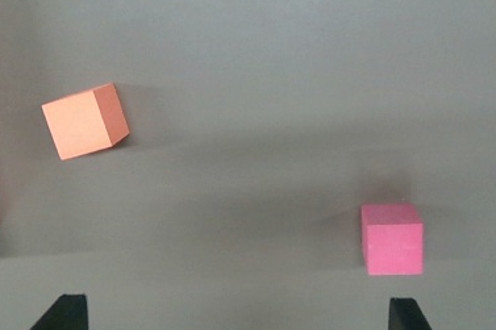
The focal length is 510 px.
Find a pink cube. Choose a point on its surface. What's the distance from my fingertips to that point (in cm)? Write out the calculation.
Where the fingertips would meet: pixel (240, 308), depth ≈ 16.4 cm
Pink cube: pixel (392, 228), depth ≈ 53.4 cm
Ahead = object depth - fingertip depth = 53.4 - 16.4 = 37.0 cm
Right of the fingertips ≈ 13.6 cm
Down from the fingertips ≈ 5.5 cm
Total distance = sqrt(ahead^2 + right^2 + down^2) = sqrt(37.0^2 + 13.6^2 + 5.5^2) = 39.8 cm
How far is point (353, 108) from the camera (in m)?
0.575
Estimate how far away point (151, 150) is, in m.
0.598
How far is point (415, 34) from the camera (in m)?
0.555
